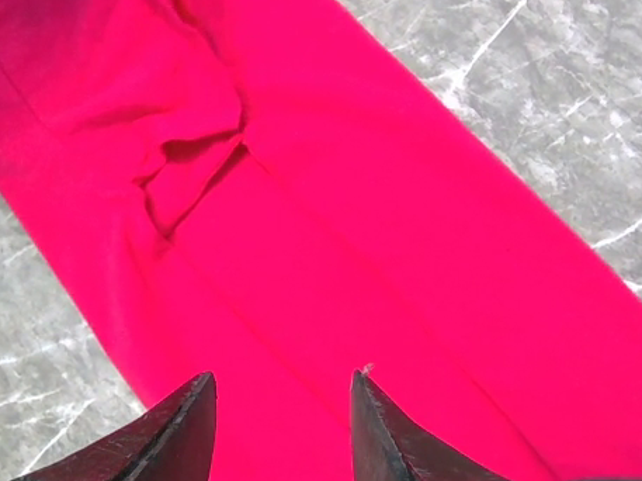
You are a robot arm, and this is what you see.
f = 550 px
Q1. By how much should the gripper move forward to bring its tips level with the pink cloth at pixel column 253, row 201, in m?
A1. 0.196

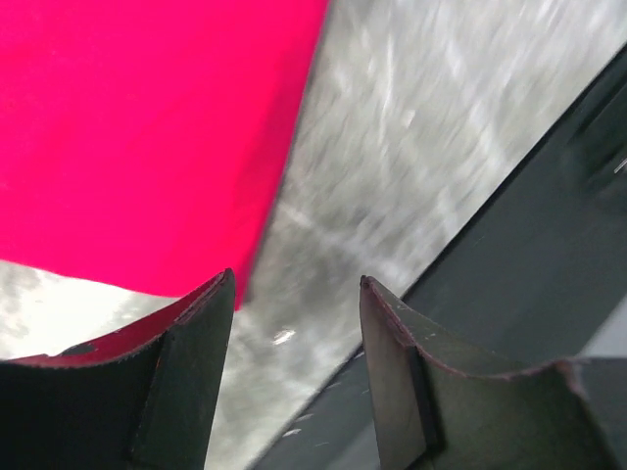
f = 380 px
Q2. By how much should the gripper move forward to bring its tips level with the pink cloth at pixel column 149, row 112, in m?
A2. 0.103

